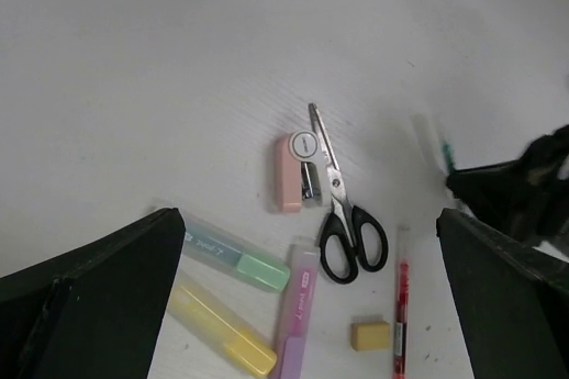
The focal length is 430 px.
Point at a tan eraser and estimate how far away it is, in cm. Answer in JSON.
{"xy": [369, 335], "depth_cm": 37.3}
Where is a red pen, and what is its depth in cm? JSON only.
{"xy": [403, 231], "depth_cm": 40.1}
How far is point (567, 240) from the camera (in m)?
0.282
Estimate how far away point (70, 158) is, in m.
0.304
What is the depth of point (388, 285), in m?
0.393
